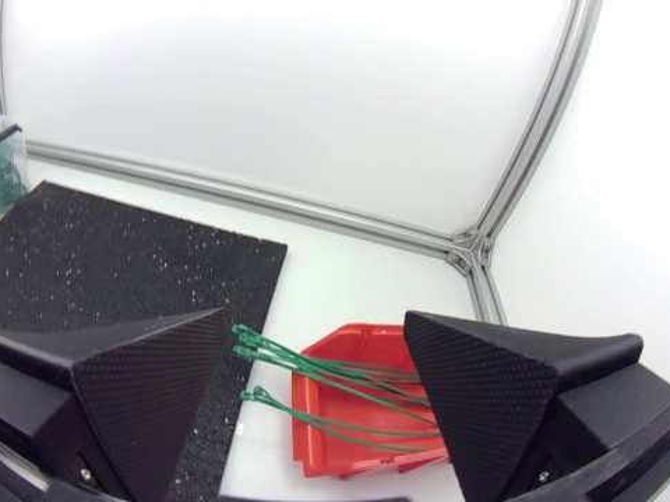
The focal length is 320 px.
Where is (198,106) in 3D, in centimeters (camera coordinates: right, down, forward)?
(-25.3, -26.9, 51.1)

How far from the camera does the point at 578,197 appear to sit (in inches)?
14.28

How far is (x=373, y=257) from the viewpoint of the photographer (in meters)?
0.59

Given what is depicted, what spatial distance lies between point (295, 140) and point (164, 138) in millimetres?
282

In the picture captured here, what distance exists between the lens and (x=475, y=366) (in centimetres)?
6.6

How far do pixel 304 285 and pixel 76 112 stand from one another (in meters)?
0.68

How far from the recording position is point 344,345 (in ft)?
1.06

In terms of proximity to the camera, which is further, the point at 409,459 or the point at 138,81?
the point at 138,81

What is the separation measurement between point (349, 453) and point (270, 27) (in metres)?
0.62

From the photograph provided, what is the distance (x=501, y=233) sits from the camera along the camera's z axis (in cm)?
57.1

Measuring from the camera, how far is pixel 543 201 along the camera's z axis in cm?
45.1

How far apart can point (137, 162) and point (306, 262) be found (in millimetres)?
434

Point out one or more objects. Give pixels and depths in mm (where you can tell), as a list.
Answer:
- box [367, 420]: 355 mm
- ties [311, 375]

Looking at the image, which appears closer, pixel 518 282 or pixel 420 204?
pixel 518 282

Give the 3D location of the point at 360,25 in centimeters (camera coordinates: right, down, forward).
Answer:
(4.5, -34.9, 40.2)

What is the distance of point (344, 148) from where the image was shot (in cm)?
55.0

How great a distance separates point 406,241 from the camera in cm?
62.6
